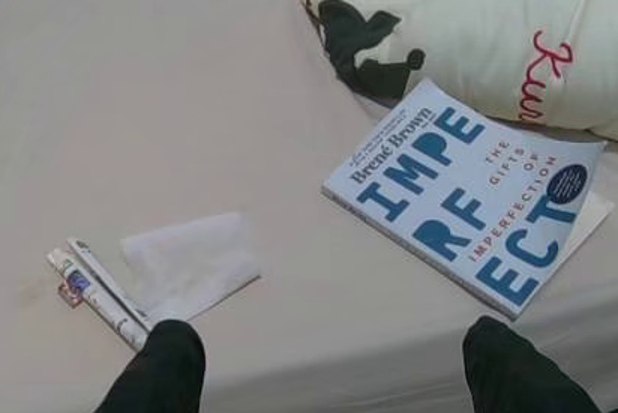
Input: I'm wondering whether the white cloth at x=186, y=266 is less wide than 6 cm. Yes or no?
Output: No.
Input: What distance separates the white cloth at x=186, y=266 from the camera?
Output: Around 47.3 cm.
